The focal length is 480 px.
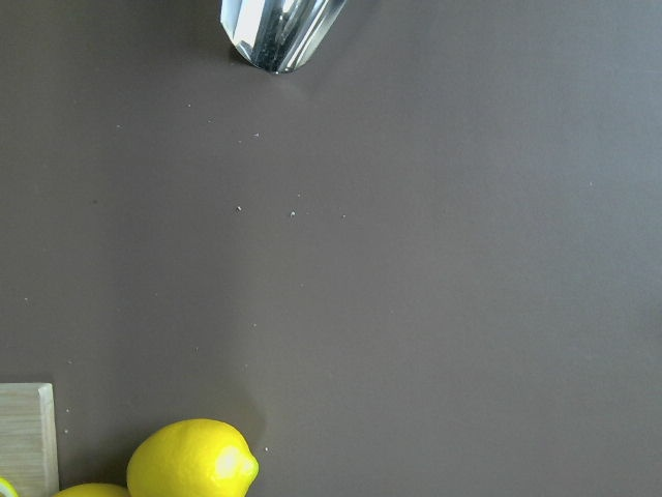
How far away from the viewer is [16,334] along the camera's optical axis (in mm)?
359

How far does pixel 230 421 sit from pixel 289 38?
28.4cm

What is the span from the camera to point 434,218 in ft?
1.170

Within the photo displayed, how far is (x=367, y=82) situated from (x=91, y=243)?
23.8 centimetres

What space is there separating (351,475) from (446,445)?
76 millimetres

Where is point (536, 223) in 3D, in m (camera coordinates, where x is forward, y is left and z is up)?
(0.357, -0.152, 0.018)

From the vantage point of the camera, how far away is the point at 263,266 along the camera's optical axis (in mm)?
358

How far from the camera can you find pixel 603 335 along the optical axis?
361 mm

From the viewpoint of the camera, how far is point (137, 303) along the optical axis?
0.359m

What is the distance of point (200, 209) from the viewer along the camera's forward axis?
356mm

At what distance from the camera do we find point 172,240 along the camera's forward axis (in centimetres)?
35.7

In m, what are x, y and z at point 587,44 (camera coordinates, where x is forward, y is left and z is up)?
(0.352, -0.188, 0.150)

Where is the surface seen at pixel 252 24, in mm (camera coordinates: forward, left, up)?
(335, 56, 156)

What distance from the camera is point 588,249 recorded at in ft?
1.175

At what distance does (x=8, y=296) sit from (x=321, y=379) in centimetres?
24.3

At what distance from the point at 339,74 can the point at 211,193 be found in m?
0.129

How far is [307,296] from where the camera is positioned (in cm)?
35.9

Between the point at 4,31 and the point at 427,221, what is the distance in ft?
1.124
